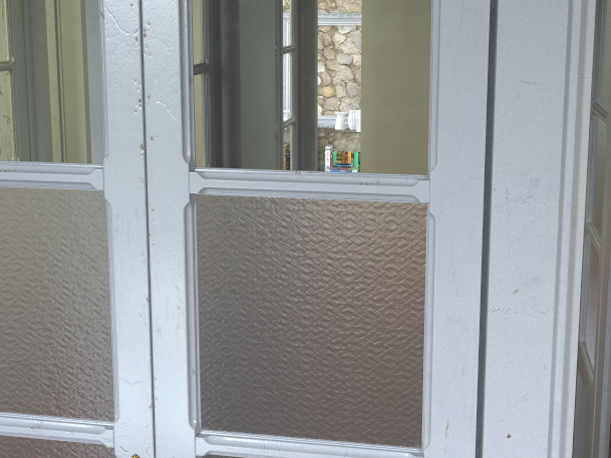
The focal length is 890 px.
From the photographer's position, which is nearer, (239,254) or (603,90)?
(239,254)

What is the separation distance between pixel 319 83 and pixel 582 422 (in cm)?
229

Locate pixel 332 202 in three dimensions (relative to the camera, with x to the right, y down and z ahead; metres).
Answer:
(0.04, -0.04, 1.34)

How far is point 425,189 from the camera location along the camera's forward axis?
4.23 ft

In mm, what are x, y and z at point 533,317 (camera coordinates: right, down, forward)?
(329, 127, 1293)

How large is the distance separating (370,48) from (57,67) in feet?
1.60

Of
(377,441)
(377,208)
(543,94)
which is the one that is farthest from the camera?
(377,441)

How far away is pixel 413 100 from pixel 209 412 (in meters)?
0.60

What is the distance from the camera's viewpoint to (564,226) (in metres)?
1.27

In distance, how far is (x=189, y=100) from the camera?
1334mm

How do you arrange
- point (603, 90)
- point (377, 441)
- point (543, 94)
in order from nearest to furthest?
point (543, 94) < point (377, 441) < point (603, 90)

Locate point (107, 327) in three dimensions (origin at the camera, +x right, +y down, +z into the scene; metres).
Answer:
(-0.32, 0.16, 1.46)

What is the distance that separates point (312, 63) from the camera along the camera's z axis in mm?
1289

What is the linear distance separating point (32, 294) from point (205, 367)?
0.31 m

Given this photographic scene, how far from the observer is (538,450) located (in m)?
1.34

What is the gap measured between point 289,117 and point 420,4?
25 cm

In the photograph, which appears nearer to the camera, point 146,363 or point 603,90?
point 146,363

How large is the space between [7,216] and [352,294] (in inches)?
22.5

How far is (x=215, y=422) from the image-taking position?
4.79ft

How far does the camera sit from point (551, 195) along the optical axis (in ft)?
4.08

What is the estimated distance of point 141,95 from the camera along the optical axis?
1335mm

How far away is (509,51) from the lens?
1.21 m
